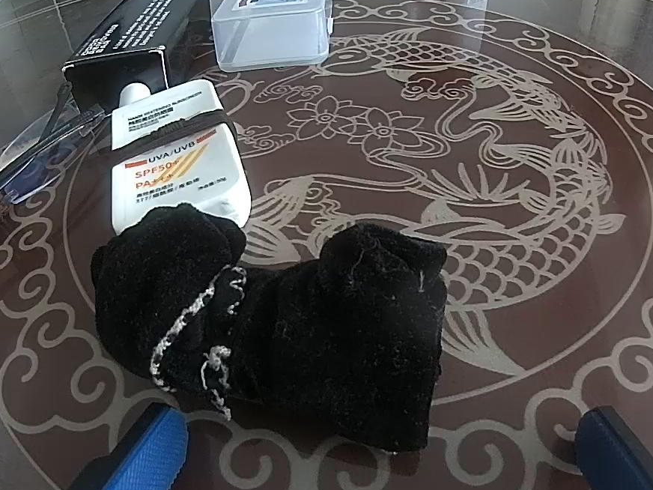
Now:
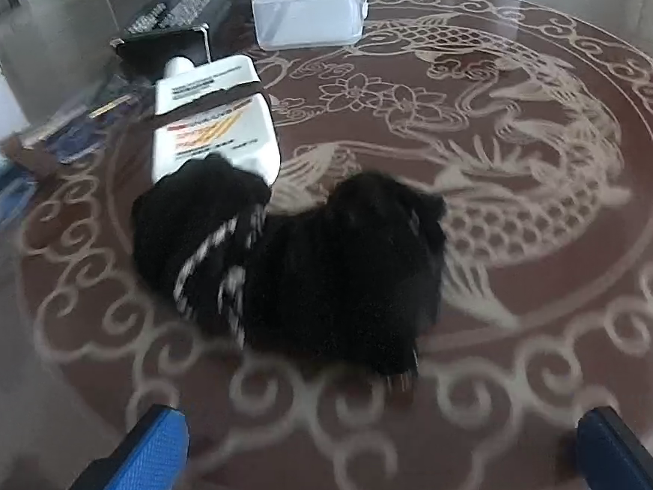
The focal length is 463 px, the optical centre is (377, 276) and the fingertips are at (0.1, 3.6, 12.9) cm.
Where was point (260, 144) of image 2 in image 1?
[229, 184]
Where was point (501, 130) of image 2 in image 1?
[485, 156]
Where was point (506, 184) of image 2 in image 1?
[496, 216]
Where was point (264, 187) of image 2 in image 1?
[237, 233]
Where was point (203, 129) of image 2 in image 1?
[164, 165]
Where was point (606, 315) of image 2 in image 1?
[611, 354]
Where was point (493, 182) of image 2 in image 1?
[483, 214]
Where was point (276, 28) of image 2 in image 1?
[237, 47]
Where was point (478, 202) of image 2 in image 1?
[468, 238]
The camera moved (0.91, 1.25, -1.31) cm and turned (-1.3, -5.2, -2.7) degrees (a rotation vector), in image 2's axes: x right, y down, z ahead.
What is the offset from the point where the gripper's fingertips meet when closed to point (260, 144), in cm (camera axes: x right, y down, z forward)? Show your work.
Same point in image 1: (229, 184)
Lens distortion: too large to triangulate
Estimated depth ≈ 16.0 cm
Right of the camera ≈ -4.2 cm
Down from the camera ≈ -4.8 cm
From the fingertips = (right, down, depth) − fingertips = (-4.2, -4.8, 16.0) − (0.1, 3.6, 12.9) = (-4.3, -8.4, 3.1) cm
Would closing now pinch that exact spot? no
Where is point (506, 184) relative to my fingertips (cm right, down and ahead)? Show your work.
Same point in image 1: (496, 216)
Lens distortion: small
With the camera's turn undone = (496, 216) rotated by (1.3, 5.2, 2.7) degrees = (546, 210)
Shift in x = 546 − 506 = 40 px
Pixels from centre = 546 − 377 = 169 px
Depth = (focal length × move right − pixels from centre × move ahead) / shift = (463 × 0.91 − 169 × (-1.31)) / 40 = (421.33 − (-221.39)) / 40 = 642.72 / 40 = 16.1 cm
Right of the camera ≈ 4.7 cm
Down from the camera ≈ -3.3 cm
From the fingertips = (right, down, depth) − fingertips = (4.7, -3.3, 16.1) − (0.1, 3.6, 12.9) = (4.6, -6.9, 3.2) cm
Would closing now pinch that exact spot? no
